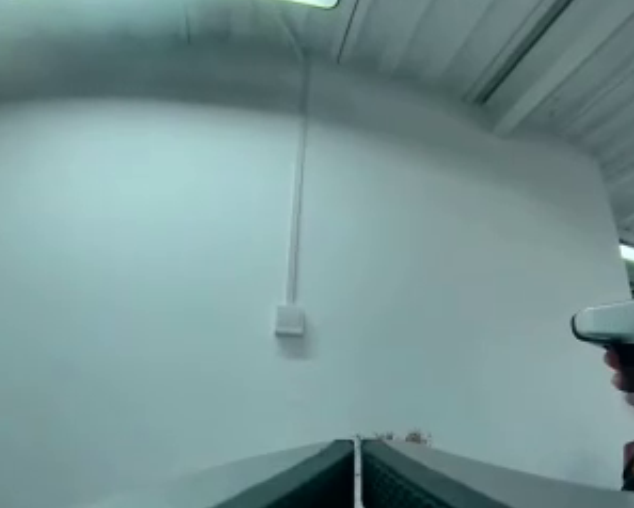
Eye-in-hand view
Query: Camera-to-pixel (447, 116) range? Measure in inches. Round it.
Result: 62
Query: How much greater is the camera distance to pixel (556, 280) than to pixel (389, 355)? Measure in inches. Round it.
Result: 10
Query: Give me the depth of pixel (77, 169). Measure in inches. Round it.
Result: 44
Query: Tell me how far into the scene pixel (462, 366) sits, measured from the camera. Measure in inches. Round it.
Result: 43
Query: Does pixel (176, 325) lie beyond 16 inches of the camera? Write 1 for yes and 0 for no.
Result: 1
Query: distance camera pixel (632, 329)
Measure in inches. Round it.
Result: 7
